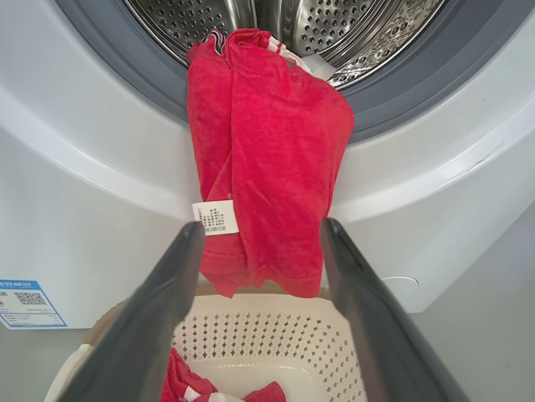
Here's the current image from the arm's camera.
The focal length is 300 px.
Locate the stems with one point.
The camera can't see the stems from here.

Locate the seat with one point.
This photo doesn't show any seat.

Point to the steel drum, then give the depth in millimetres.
x=295, y=0, 480 mm

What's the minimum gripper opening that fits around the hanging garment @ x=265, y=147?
100 mm

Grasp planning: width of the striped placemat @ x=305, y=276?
There isn't a striped placemat in this view.

